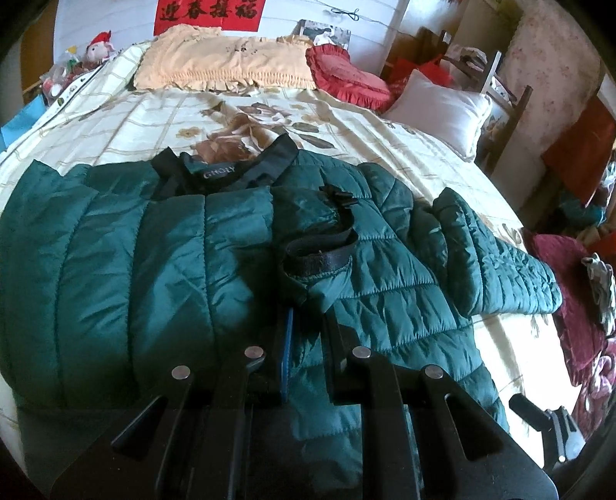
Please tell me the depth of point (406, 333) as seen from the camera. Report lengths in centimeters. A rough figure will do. 17
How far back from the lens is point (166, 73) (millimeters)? 520
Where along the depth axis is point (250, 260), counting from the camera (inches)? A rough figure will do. 5
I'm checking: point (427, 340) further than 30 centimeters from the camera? no
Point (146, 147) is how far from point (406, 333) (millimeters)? 404
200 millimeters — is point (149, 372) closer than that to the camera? yes
